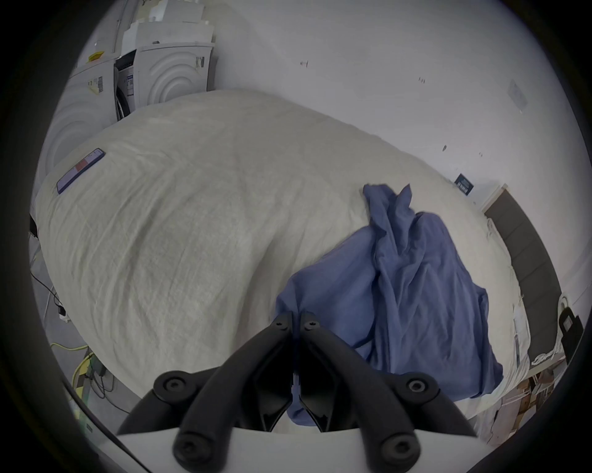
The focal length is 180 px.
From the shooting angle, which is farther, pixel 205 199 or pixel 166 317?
pixel 205 199

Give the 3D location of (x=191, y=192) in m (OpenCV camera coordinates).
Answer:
(-0.151, -0.064, 0.219)

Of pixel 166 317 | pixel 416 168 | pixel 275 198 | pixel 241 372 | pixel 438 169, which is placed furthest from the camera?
pixel 438 169

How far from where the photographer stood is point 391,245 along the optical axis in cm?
24.3

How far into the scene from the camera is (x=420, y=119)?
685 mm

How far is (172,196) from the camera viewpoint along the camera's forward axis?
20.7cm

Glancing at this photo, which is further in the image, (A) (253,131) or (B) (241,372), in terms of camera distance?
(A) (253,131)

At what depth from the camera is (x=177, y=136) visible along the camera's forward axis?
301 mm

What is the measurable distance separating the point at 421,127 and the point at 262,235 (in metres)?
1.127

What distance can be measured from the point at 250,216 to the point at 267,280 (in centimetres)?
9.0

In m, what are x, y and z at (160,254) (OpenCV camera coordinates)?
(-0.154, 0.019, 0.159)

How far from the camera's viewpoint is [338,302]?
6.73 inches

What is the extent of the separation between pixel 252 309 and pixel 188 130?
0.439 m

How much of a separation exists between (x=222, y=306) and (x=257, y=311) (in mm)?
35

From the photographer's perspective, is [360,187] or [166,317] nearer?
[166,317]

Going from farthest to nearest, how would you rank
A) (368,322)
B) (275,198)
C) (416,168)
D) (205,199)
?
1. (416,168)
2. (275,198)
3. (205,199)
4. (368,322)

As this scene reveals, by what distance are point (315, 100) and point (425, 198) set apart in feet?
2.731

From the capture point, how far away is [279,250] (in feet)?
0.677

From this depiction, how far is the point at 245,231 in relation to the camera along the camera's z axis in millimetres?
208

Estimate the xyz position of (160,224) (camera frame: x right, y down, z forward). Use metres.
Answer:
(-0.173, -0.017, 0.178)

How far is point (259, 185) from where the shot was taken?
0.263 m

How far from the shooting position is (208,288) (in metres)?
0.157

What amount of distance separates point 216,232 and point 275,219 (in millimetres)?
79
